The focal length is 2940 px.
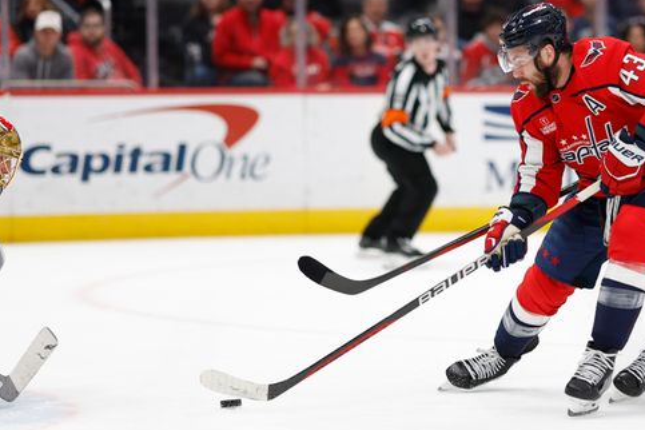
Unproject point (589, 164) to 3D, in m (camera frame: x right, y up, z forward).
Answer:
(0.72, 0.13, 7.90)

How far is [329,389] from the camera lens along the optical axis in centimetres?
823

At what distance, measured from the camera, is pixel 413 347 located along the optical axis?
9652 mm

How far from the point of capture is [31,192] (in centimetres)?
1635

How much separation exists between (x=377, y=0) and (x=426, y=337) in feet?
25.1

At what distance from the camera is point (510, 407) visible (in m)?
7.71

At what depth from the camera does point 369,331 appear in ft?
25.4

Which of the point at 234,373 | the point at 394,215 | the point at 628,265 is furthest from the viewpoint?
the point at 394,215

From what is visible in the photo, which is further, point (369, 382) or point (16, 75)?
point (16, 75)

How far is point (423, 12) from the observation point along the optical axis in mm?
17604

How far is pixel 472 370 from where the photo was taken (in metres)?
8.14

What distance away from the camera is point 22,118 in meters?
16.2

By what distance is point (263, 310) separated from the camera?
11.5 meters

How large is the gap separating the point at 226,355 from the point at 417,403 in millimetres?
1749

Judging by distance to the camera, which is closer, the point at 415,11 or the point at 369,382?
the point at 369,382

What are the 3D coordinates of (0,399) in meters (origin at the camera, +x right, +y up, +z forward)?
(-0.86, -0.49, 7.87)

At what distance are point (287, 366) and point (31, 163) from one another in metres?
7.35

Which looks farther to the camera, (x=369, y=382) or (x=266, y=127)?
(x=266, y=127)

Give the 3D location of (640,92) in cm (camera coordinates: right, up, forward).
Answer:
(82, 32, 760)

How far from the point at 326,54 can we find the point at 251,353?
778 centimetres

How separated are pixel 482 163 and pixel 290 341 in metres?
7.48

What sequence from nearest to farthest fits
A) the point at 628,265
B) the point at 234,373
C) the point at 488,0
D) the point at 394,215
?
the point at 628,265 < the point at 234,373 < the point at 394,215 < the point at 488,0

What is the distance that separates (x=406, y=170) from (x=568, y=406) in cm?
738
